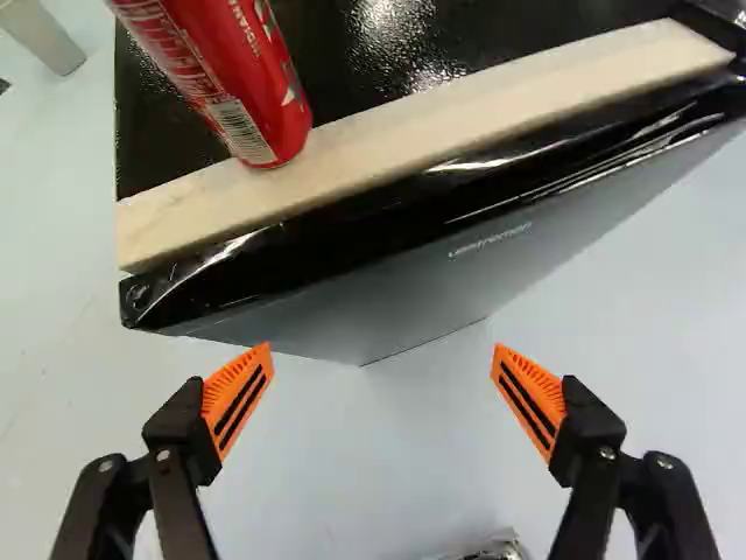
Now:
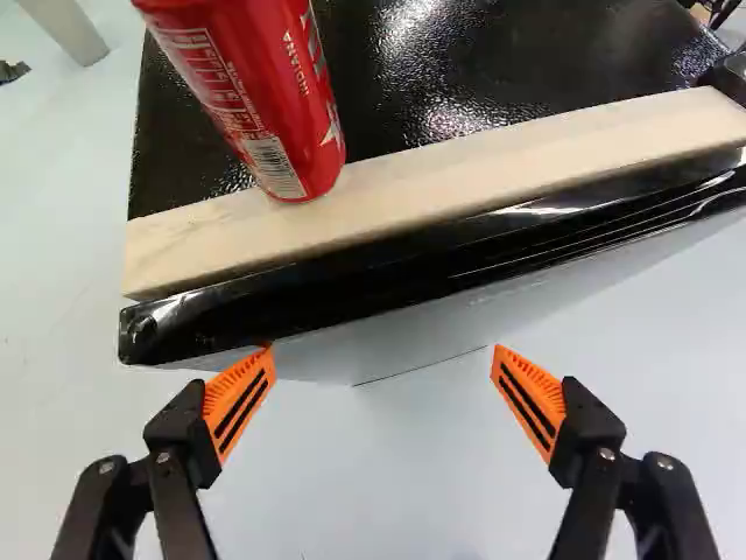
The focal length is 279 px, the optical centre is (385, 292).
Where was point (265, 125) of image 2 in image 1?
[225, 88]
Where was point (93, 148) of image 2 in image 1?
[83, 157]
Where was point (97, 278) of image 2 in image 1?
[102, 284]
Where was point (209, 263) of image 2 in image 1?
[193, 231]
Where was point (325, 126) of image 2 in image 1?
[284, 85]
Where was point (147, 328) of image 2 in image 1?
[144, 295]
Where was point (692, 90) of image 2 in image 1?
[652, 23]
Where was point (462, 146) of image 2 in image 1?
[425, 98]
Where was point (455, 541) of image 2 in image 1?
[470, 503]
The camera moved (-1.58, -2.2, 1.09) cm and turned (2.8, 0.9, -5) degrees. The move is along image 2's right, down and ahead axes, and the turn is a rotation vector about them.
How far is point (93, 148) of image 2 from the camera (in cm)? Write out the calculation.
Match in image 1: (83, 157)
Lens distortion: too large to triangulate
Estimated depth ≈ 127.8 cm
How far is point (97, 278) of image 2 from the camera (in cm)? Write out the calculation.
Match in image 1: (102, 284)
Lens distortion: small
Without the rotation = (102, 284) rotated by (-2.8, -0.9, 5) degrees = (95, 272)
Shift in y = 272 − 278 = -6 px, too small to triangulate
Estimated depth ≈ 104.3 cm
